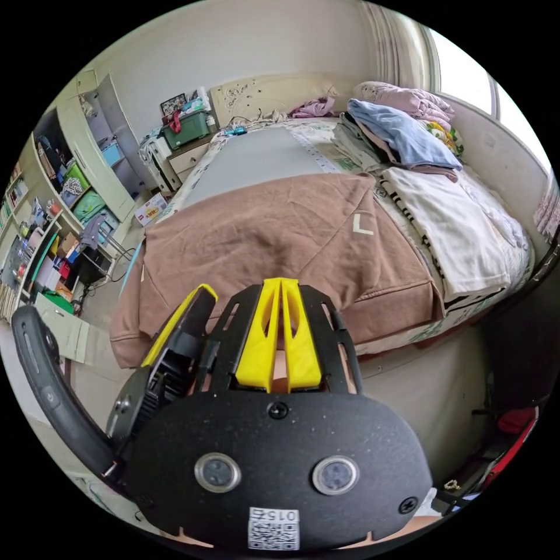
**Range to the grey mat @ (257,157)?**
approx. 644 mm

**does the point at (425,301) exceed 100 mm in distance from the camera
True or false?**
true

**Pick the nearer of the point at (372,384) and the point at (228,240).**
the point at (228,240)

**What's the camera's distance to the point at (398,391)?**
approx. 551 mm

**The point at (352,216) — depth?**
approx. 285 mm

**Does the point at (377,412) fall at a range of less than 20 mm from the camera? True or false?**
false

